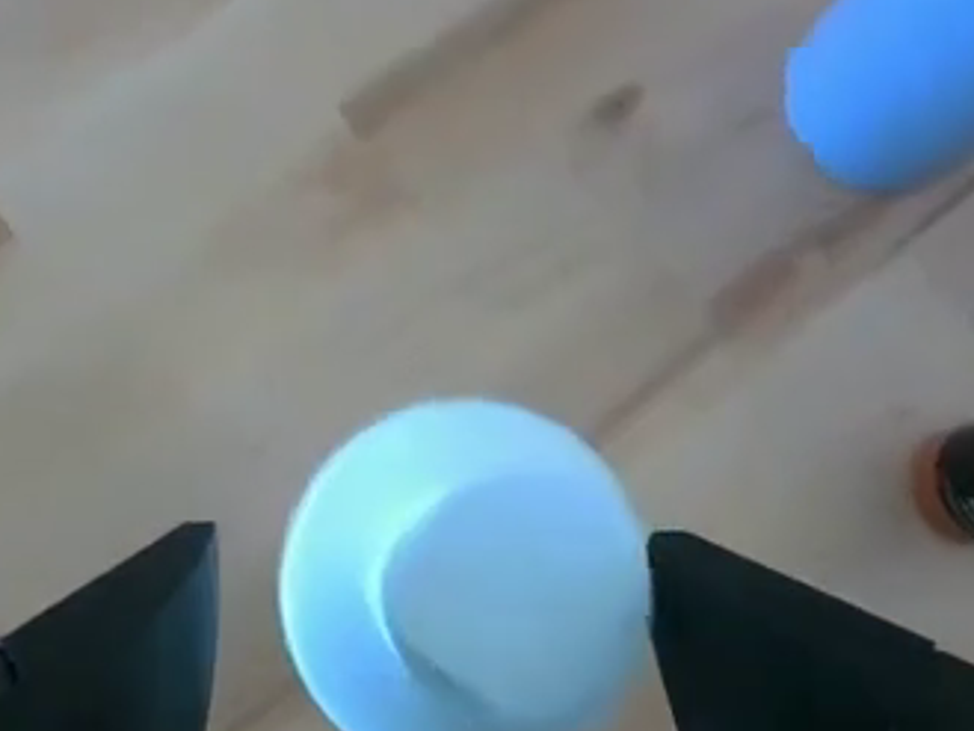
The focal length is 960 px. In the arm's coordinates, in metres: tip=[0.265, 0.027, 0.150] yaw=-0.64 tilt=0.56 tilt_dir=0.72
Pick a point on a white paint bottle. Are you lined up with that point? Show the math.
White paint bottle: at (466, 584)
Spot straight below the gripper: (437, 566)
Offset right in the picture ≈ 0.000 m
Offset up in the picture ≈ -0.002 m
Picture right, in the arm's axes = (cos(yaw), sin(yaw)) = (cos(-0.64), sin(-0.64)) = (0.802, -0.597)
Picture up, in the arm's axes = (-sin(yaw), cos(yaw)) = (0.597, 0.802)
Move = offset right · picture right + offset up · picture up = 0.000 · (0.802, -0.597) + (-0.002) · (0.597, 0.802) = (-0.001, -0.002) m
Target = tip + move = (0.265, 0.027) + (-0.001, -0.002) = (0.264, 0.025) m
Length of the move = √((-0.001)² + (-0.002)²) = 0.002 m
Lined up (within 0.02 m)? 0.002 < 0.02, so yes
